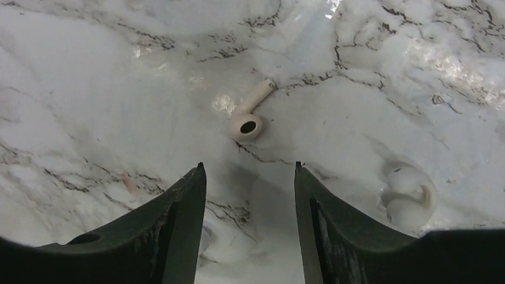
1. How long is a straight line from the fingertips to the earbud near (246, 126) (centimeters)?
roughly 2.3 cm
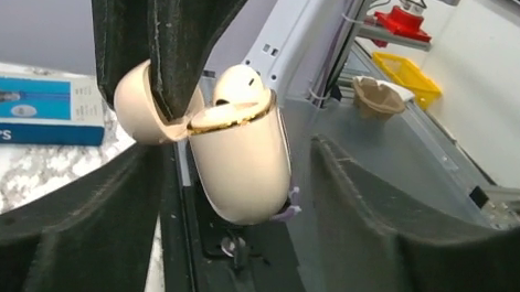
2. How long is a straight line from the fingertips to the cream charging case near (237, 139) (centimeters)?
roughly 5.0 cm
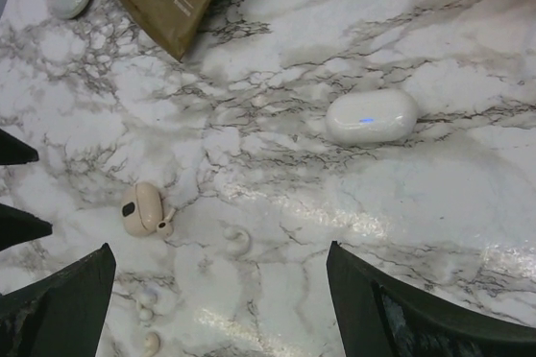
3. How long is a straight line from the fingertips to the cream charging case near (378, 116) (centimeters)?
roughly 19.0 cm
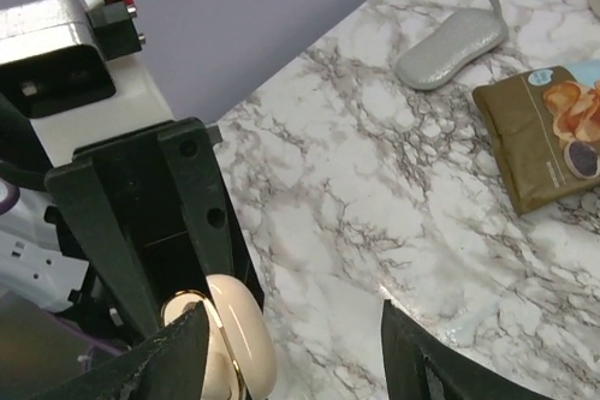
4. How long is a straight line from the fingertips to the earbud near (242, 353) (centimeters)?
roughly 3.8 cm
